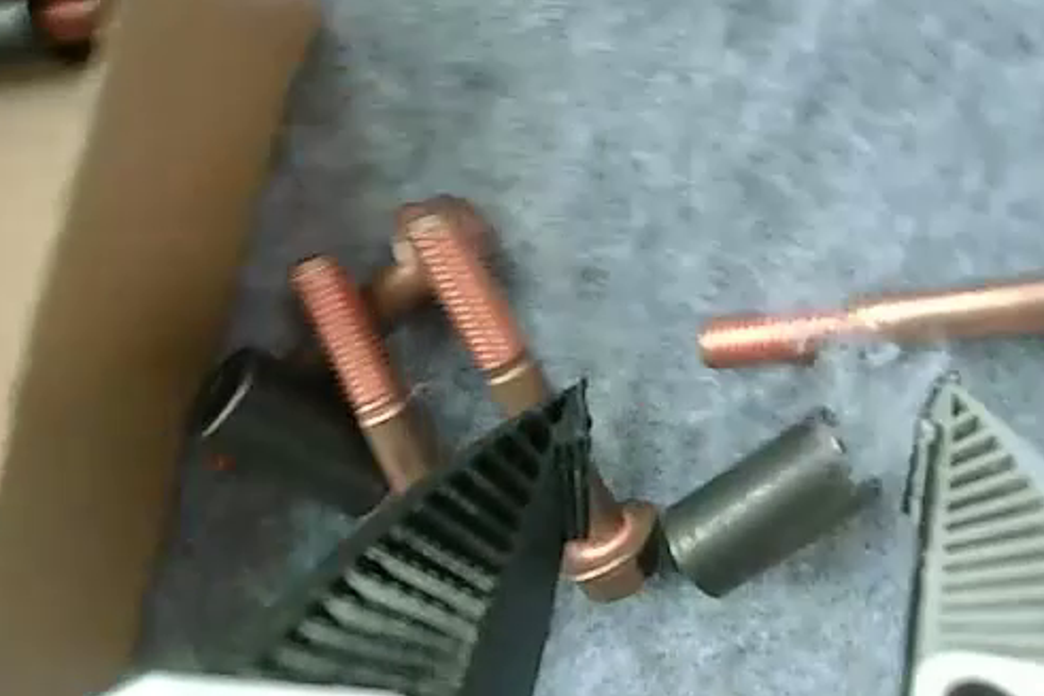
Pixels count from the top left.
How wide is the loose sleeve where the fingers would close on it?
=> Something like 17 millimeters.
What's the span of the loose sleeve along its longest direction?
=> About 35 millimeters, I think.
Depth to the long bolt at (943, 313), please.
=> The camera is 158 millimeters from the long bolt at (943, 313).
How far does the camera sit from the inner bolt at (485, 333)?
=> About 158 millimeters.
How far from the inner bolt at (485, 333) is the outer bolt at (351, 354)?
=> Straight line: 26 millimeters.
Straight-line distance, the loose sleeve at (770, 505) to the long bolt at (943, 313)?
=> 42 millimeters or so.
